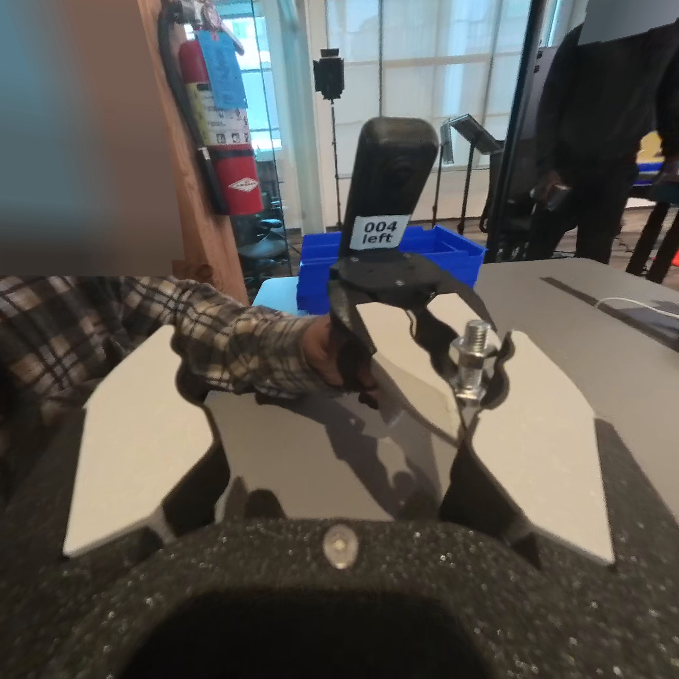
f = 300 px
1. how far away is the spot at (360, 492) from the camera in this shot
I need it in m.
about 0.241m
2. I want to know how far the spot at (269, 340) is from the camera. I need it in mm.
about 295mm
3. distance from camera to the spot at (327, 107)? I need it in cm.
about 418.8cm
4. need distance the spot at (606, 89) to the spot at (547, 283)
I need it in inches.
about 45.3in
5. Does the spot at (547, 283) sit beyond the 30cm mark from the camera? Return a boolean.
true
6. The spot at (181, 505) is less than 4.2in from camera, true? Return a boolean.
true
